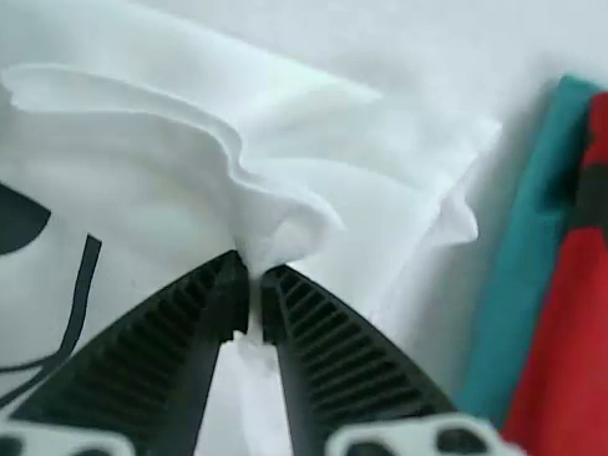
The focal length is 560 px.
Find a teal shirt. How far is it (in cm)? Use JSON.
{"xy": [515, 290], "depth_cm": 16.7}
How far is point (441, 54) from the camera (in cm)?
18.5
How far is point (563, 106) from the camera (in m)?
0.18
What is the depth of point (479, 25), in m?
0.19
